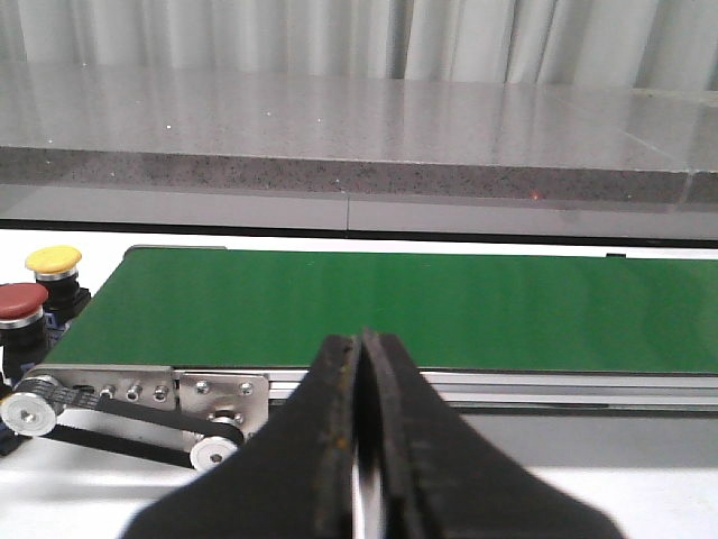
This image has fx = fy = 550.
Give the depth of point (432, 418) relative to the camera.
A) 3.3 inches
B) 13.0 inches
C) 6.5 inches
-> A)
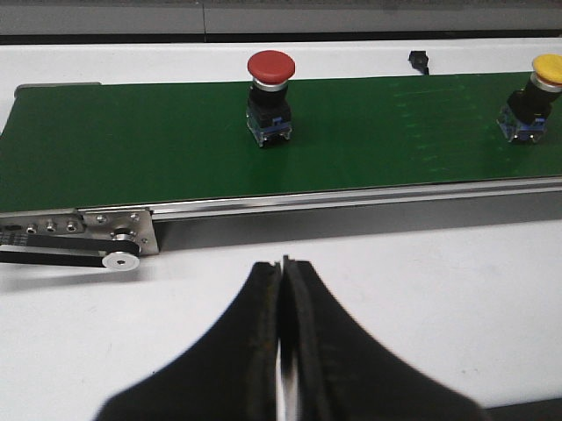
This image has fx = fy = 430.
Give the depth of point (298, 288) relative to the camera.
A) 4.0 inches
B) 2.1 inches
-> A)
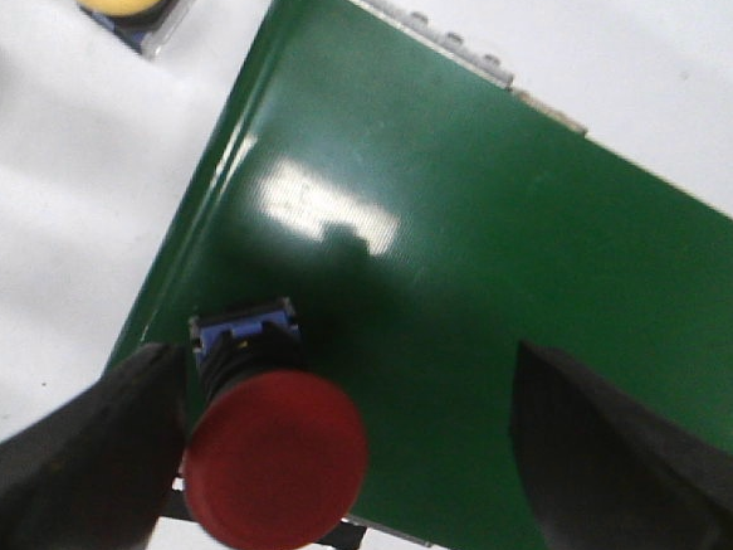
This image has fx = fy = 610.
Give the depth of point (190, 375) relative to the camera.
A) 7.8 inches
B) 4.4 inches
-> A)
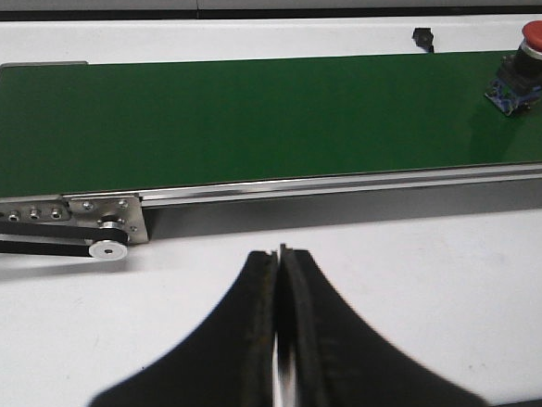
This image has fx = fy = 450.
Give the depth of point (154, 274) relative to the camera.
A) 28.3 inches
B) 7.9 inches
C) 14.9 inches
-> C)
